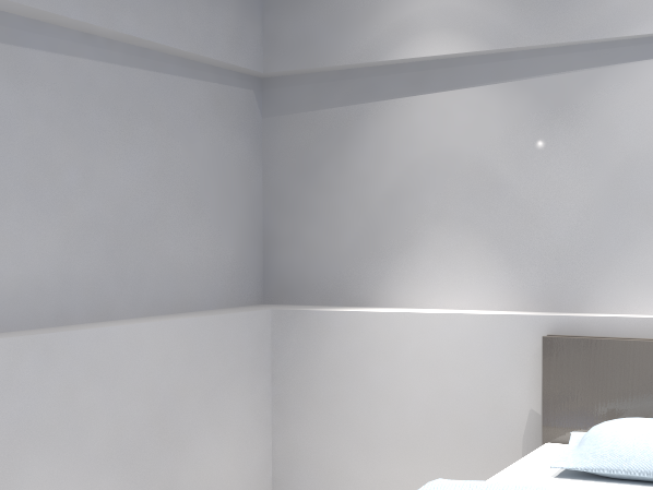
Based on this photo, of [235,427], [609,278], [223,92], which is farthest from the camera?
[223,92]

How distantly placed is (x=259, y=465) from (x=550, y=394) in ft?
4.34

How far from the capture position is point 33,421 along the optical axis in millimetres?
3229

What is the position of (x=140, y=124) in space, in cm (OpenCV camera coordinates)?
(-75, -49, 392)

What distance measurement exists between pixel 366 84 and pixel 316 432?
1.58 metres

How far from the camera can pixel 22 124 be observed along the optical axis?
338 centimetres

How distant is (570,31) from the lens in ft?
12.7

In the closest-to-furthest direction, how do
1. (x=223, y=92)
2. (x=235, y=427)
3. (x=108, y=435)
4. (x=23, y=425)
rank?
(x=23, y=425)
(x=108, y=435)
(x=235, y=427)
(x=223, y=92)

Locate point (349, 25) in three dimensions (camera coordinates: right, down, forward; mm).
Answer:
(106, -991, 4340)

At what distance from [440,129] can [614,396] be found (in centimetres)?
136

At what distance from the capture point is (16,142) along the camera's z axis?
11.0ft

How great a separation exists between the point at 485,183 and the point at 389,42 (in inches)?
30.0

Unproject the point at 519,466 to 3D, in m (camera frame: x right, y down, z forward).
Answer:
(0.66, 0.76, 3.34)

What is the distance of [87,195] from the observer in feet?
12.0

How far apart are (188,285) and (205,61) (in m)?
0.99

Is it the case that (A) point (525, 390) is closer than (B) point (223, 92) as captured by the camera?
Yes

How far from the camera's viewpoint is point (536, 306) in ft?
13.2

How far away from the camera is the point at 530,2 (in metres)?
3.95

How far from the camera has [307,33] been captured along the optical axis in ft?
14.6

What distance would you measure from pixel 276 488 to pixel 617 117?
7.11 feet

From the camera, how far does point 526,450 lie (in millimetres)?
3900

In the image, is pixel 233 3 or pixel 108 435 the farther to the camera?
pixel 233 3
